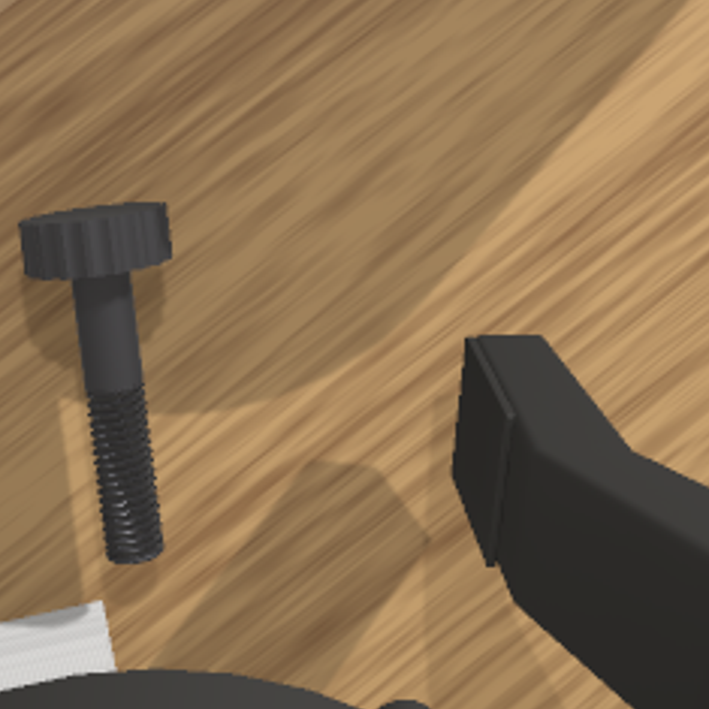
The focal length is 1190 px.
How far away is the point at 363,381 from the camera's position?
17.3 centimetres

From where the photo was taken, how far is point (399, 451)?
17.6cm

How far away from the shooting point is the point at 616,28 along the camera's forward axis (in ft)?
0.562

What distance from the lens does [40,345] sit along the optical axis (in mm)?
161

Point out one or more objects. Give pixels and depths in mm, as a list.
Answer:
- bolt [110, 351]: 150 mm

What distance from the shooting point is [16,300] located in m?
0.159
